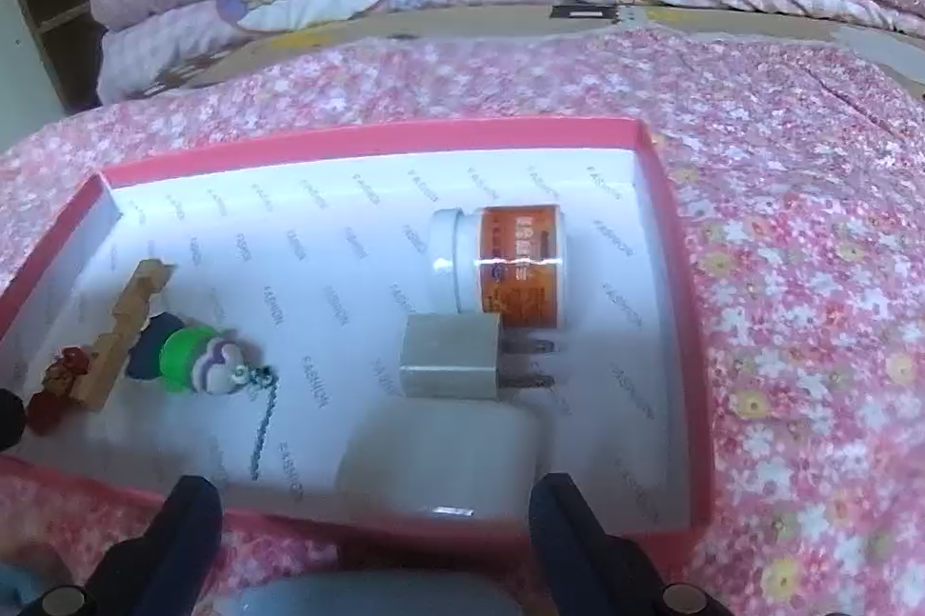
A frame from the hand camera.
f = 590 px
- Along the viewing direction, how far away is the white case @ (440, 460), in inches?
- Roughly 6.1 inches from the viewpoint.
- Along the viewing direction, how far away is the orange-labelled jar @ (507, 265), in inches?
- Roughly 6.7 inches from the viewpoint.
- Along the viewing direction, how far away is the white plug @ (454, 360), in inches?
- Roughly 6.6 inches from the viewpoint.
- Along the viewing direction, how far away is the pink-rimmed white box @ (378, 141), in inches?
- Roughly 10.0 inches from the viewpoint.
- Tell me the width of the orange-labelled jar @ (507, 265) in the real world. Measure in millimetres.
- Approximately 41 millimetres.
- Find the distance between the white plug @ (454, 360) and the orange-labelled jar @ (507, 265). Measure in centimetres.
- It's about 3.2 centimetres.
